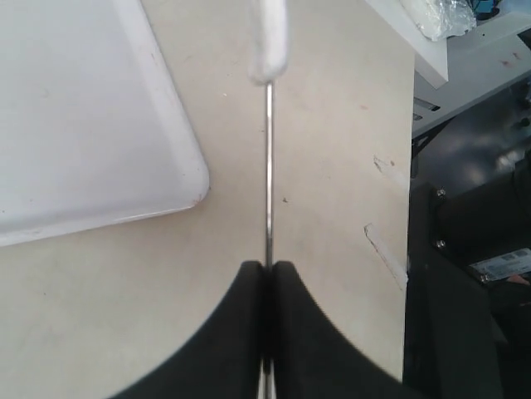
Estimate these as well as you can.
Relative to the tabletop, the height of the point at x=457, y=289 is 19 mm.
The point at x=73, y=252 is 0 mm above the tabletop.
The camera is 247 mm above the tabletop.
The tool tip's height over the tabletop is 150 mm.
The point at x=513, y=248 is 76 mm above the tabletop.
